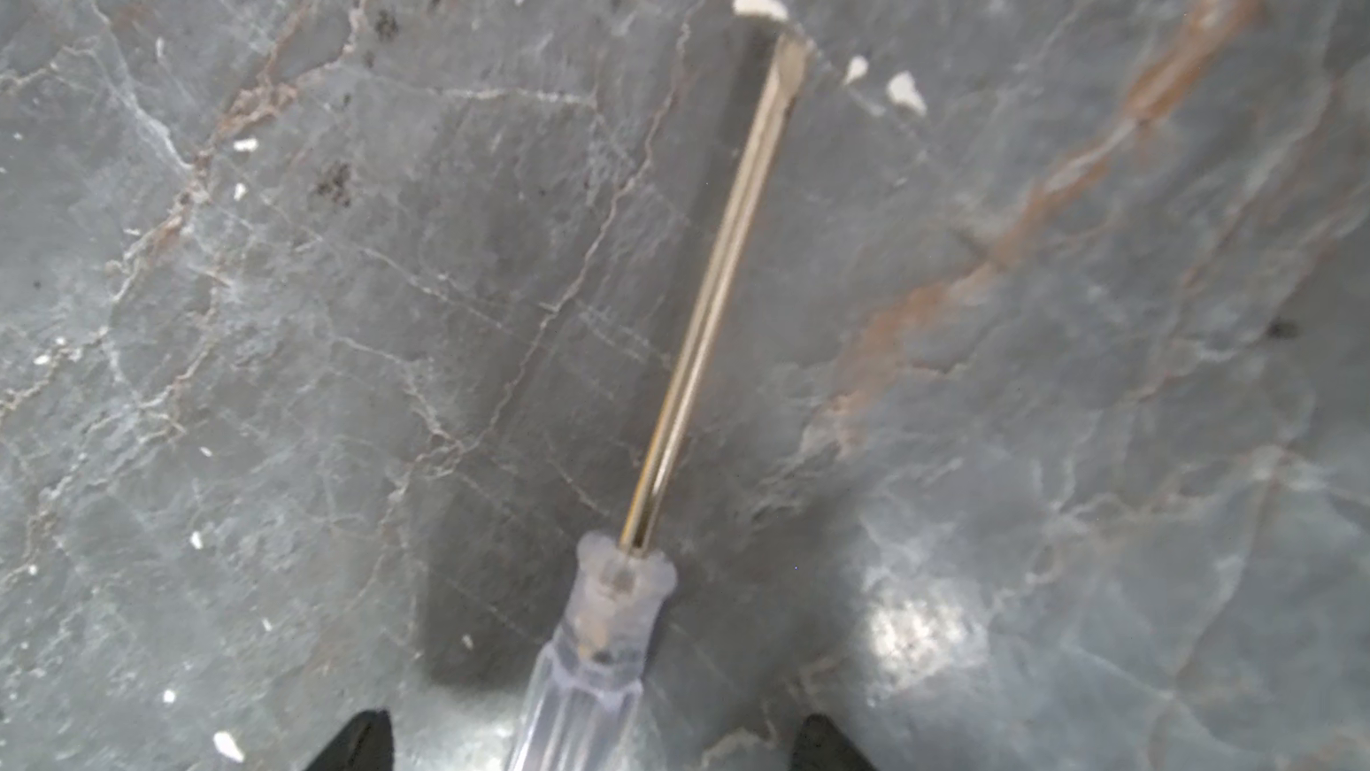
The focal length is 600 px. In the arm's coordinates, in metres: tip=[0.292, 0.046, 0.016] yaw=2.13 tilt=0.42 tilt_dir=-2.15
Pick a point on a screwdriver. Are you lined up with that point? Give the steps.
Screwdriver: pixel (590, 663)
Going straight down, the gripper lands at: (597, 726)
Gap right in the image ≈ -0.001 m
Gap up in the image ≈ 0.010 m
Image right, in the arm's axes = (cos(yaw), sin(yaw)) = (cos(2.13), sin(2.13)) = (-0.531, 0.848)
Image up, in the arm's axes = (-sin(yaw), cos(yaw)) = (-0.848, -0.531)
Move = gap right × image right + gap up × image up = -0.001 × (-0.531, 0.848) + 0.010 × (-0.848, -0.531) = (-0.008, -0.006) m
New position = tip + move = (0.292, 0.046) + (-0.008, -0.006) = (0.284, 0.040) m
Distance to move = √((-0.008)² + (-0.006)²) = 0.010 m
Lined up (within 0.02 m)? 0.010 < 0.02, so yes
